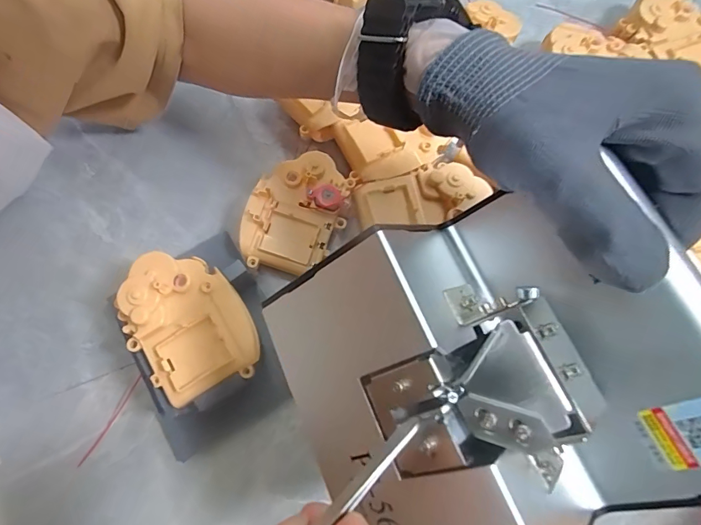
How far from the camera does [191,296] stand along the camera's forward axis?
260 mm

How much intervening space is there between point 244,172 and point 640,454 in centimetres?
31.1

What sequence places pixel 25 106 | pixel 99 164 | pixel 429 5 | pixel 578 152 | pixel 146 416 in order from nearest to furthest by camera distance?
pixel 578 152 < pixel 429 5 < pixel 25 106 < pixel 146 416 < pixel 99 164

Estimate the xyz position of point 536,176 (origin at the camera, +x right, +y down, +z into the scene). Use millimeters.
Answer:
(64, -31, 152)

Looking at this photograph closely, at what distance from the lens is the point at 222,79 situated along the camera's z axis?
265 millimetres

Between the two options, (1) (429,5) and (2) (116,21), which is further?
(2) (116,21)

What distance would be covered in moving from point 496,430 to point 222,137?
1.049ft

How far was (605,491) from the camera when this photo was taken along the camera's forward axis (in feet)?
0.531

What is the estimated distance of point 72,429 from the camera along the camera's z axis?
0.286m

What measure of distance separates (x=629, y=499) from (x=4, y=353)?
39.1cm

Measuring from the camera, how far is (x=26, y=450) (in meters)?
0.279

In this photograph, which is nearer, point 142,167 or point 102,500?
point 102,500

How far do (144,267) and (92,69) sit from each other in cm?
13.1

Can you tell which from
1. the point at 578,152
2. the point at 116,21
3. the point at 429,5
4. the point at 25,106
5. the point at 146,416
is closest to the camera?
the point at 578,152

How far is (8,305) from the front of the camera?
0.983 feet

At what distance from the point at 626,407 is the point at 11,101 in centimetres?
36.4

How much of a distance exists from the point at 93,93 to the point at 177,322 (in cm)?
17.0

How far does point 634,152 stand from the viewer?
15.9 cm

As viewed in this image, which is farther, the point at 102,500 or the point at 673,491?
the point at 102,500

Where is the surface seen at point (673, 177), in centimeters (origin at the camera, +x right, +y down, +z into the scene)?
(11.3, -3.0, 15.8)

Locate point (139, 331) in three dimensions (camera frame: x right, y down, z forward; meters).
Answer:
(-0.136, 0.044, 0.248)

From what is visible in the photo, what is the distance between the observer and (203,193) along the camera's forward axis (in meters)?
0.340

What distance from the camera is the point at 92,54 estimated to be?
0.753 feet
